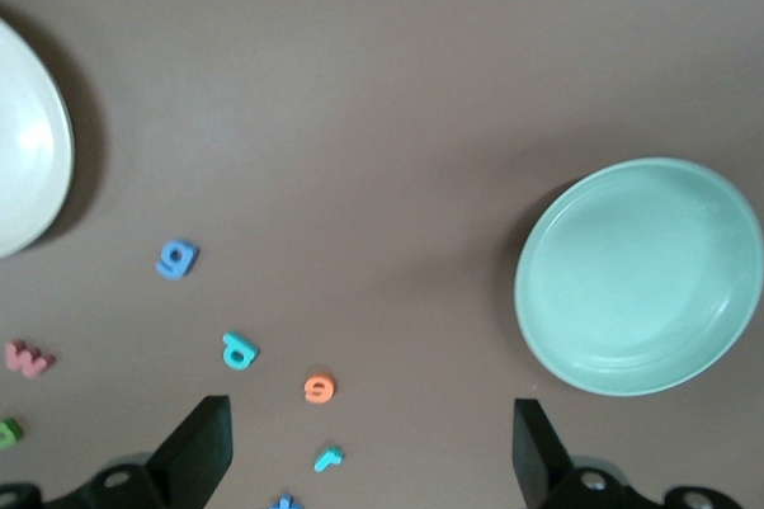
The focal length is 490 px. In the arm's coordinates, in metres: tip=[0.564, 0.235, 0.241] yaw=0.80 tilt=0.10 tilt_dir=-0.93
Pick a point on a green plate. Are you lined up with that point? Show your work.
Green plate: at (641, 271)
Going straight down, the gripper lands at: (398, 239)
Error right in the image ≈ 0.203 m
Error up in the image ≈ -0.028 m
Image right, in the arm's axes = (cos(yaw), sin(yaw)) = (cos(0.80), sin(0.80)) = (0.697, 0.717)
Image up, in the arm's axes = (-sin(yaw), cos(yaw)) = (-0.717, 0.697)
Move = error right * image right + error up * image up = 0.203 * (0.697, 0.717) + (-0.028) * (-0.717, 0.697) = (0.162, 0.126) m
Goal = tip + move = (0.564, 0.235) + (0.162, 0.126) = (0.726, 0.361) m
Length of the move = sqrt(0.162^2 + 0.126^2) = 0.205 m
Lined up (within 0.02 m)? 0.205 >= 0.02, so no
